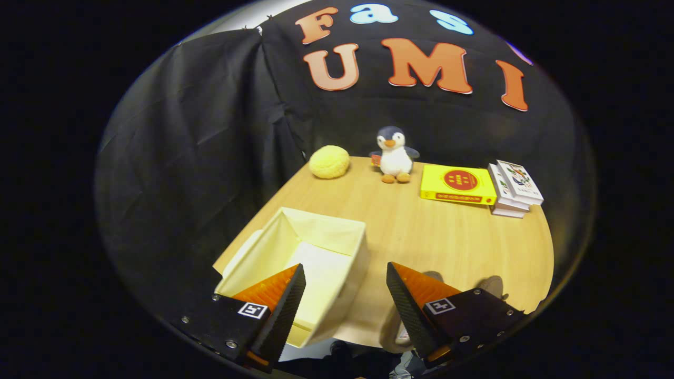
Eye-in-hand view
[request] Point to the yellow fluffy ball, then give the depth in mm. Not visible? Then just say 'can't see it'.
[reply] x=329, y=161, 641 mm
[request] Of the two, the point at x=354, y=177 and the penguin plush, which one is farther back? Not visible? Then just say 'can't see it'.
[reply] The point at x=354, y=177
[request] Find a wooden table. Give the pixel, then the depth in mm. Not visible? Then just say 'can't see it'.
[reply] x=453, y=237, 384 mm
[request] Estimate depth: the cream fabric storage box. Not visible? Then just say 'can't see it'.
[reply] 318 mm
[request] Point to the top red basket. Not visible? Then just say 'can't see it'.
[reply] can't see it
